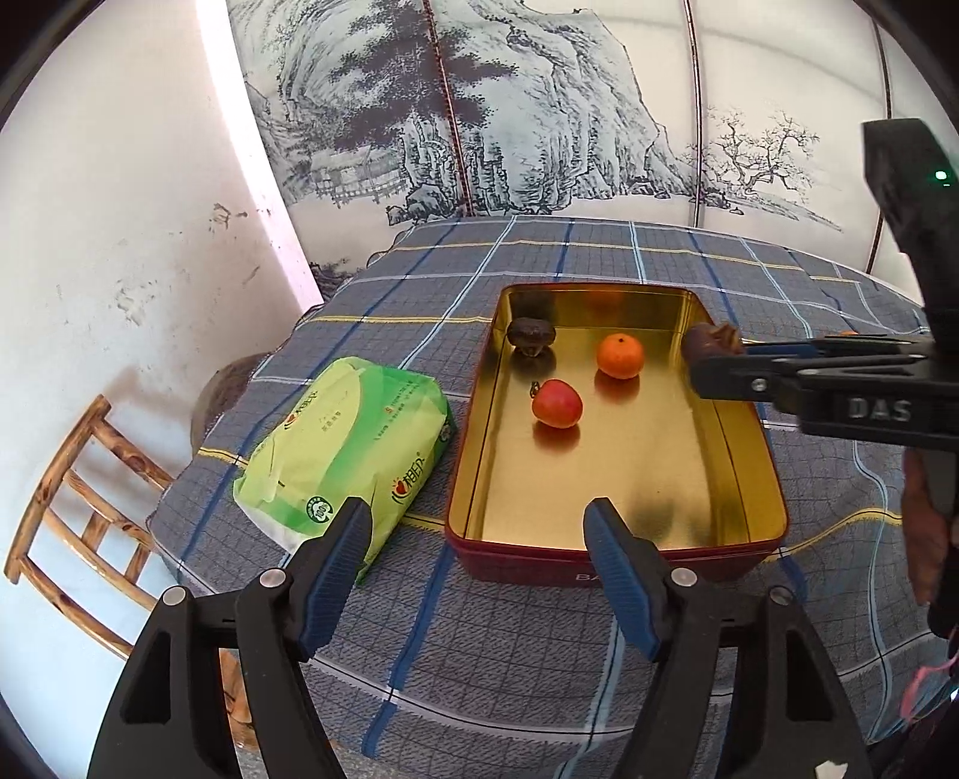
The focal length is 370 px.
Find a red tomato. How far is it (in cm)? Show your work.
Location: (557, 404)
Edges: (531, 405), (582, 401)
Size in the image = sqrt((582 - 531)^2 + (405 - 401)^2) = 51 px
Physical size: about 3.4 cm
Distance = focal length * physical size / size in the image = 370 * 3.4 / 51 = 24.7 cm
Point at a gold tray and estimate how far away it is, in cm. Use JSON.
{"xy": [681, 464], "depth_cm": 21.9}
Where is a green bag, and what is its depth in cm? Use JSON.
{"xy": [367, 431], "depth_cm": 20.7}
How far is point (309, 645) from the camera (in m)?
0.060
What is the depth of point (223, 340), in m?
0.767
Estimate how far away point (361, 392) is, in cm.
22.3
